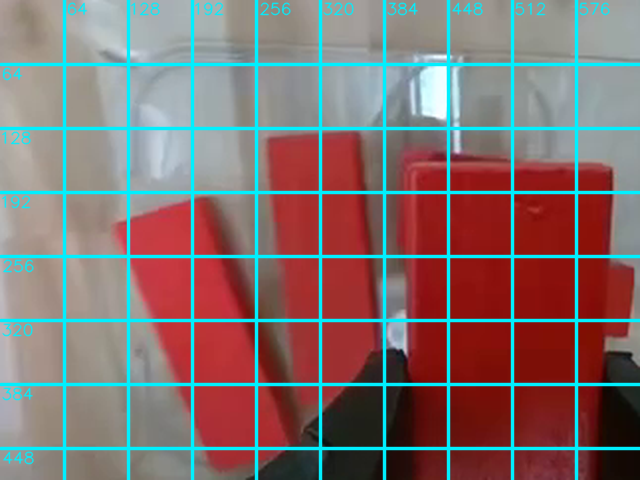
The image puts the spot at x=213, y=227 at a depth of 0.222 metres.
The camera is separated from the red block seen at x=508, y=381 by 0.086 metres.
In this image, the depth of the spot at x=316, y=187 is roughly 0.211 metres.
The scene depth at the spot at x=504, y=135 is 0.217 metres.
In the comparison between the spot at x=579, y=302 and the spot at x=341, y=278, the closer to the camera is the spot at x=579, y=302.
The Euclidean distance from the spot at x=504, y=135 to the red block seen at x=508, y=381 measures 0.148 metres.
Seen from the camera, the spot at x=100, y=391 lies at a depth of 0.249 metres.
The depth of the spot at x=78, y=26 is 0.230 metres.
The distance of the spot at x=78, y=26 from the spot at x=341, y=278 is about 0.118 metres.
